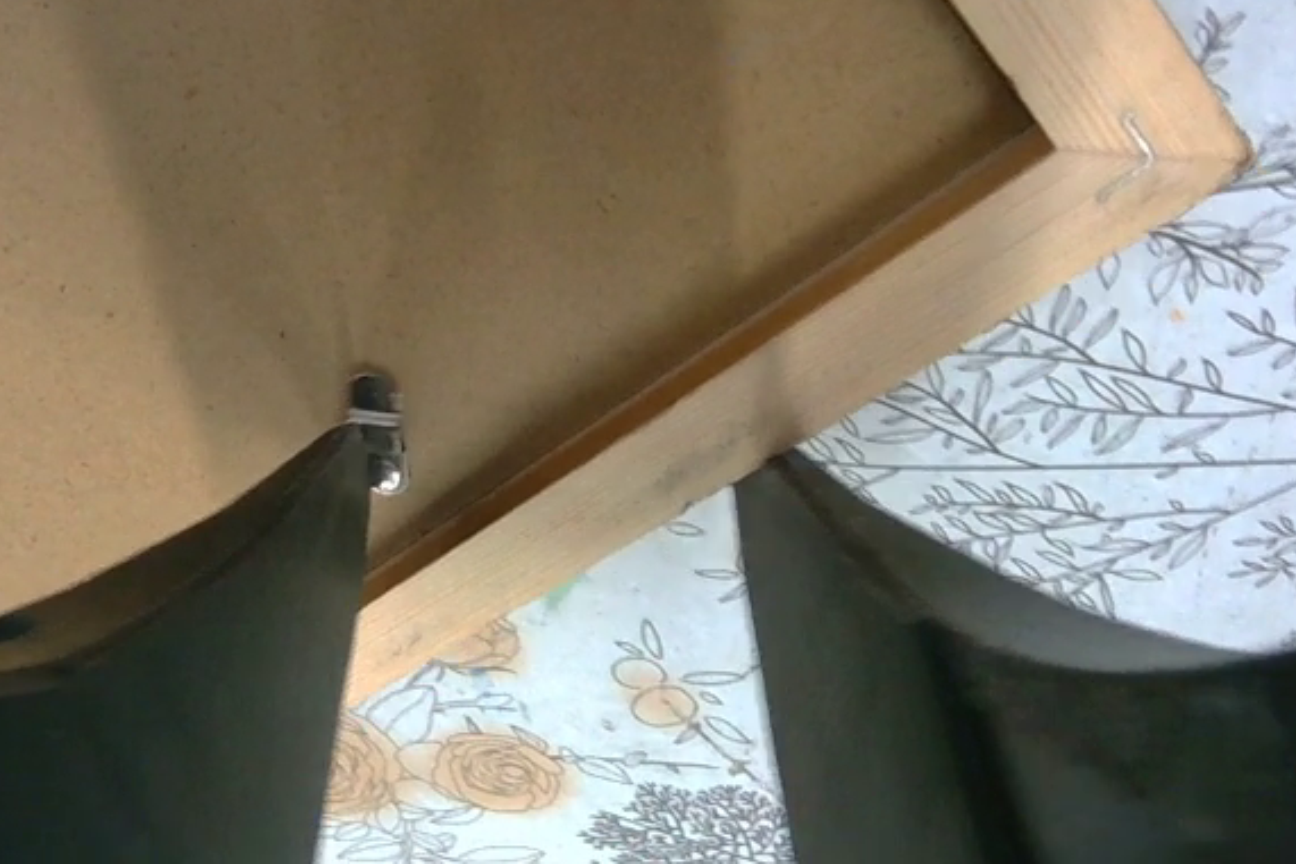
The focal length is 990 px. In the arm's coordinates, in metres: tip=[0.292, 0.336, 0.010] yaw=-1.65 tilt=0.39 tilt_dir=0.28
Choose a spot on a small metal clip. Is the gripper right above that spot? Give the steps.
Small metal clip: at (371, 386)
Where the gripper would land: (553, 451)
Gap right in the picture: about -0.028 m
Gap up in the picture: about 0.010 m
Picture right, in the arm's axes = (cos(yaw), sin(yaw)) = (cos(-1.65), sin(-1.65)) = (-0.079, -0.997)
Picture up, in the arm's axes = (-sin(yaw), cos(yaw)) = (0.997, -0.079)
Move = gap right * picture right + gap up * picture up = -0.028 * (-0.079, -0.997) + 0.010 * (0.997, -0.079) = (0.012, 0.027) m
Goal = tip + move = (0.292, 0.336) + (0.012, 0.027) = (0.304, 0.363) m
Length of the move = sqrt(0.012^2 + 0.027^2) = 0.030 m
Lined up (within 0.02 m)? 0.030 >= 0.02, so no
